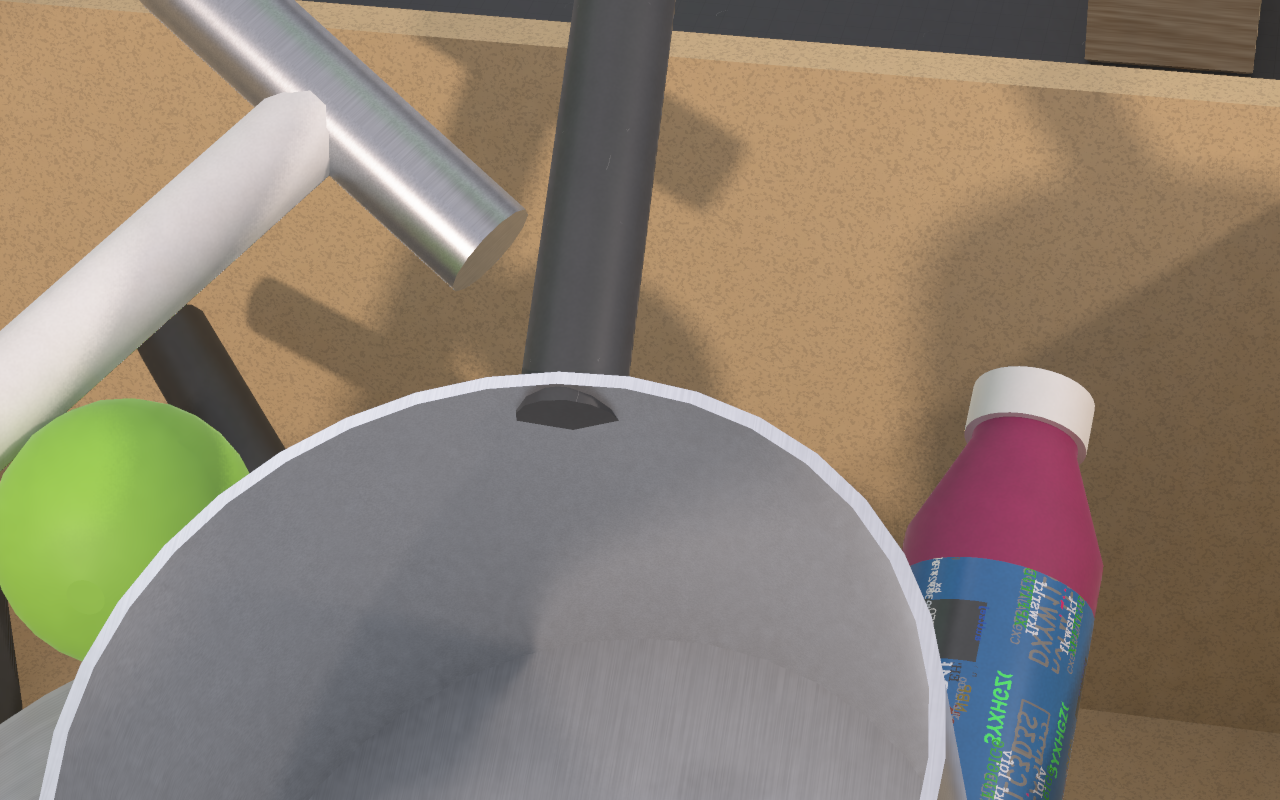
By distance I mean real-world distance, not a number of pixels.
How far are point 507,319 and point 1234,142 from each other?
21.9cm

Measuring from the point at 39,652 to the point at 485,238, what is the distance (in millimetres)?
296

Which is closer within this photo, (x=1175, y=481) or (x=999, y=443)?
(x=999, y=443)

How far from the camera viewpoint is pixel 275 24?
713 millimetres

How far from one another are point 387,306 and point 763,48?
146mm

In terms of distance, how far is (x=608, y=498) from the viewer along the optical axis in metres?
0.600

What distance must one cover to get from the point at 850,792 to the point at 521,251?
0.268 meters

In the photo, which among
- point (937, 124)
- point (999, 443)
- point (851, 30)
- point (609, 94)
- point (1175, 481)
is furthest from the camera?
point (851, 30)

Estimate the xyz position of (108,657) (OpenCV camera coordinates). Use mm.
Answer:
(-103, 50, 557)

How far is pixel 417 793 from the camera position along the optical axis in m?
0.629

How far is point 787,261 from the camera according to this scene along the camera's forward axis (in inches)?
31.93

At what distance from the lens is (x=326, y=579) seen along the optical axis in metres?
0.601

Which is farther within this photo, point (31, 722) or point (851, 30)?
point (851, 30)

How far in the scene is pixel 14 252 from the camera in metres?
0.873

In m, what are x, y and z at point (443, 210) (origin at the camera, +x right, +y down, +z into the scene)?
(-0.048, -0.046, 0.702)

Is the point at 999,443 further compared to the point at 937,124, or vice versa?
the point at 937,124

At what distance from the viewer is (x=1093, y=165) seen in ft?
2.527

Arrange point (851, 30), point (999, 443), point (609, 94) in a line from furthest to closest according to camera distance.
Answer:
1. point (851, 30)
2. point (999, 443)
3. point (609, 94)

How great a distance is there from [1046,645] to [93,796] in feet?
0.732

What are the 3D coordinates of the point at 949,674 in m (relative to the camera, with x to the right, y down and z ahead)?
(0.070, 0.062, 0.649)

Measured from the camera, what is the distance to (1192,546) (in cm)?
83.8

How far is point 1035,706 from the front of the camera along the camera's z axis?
0.648m
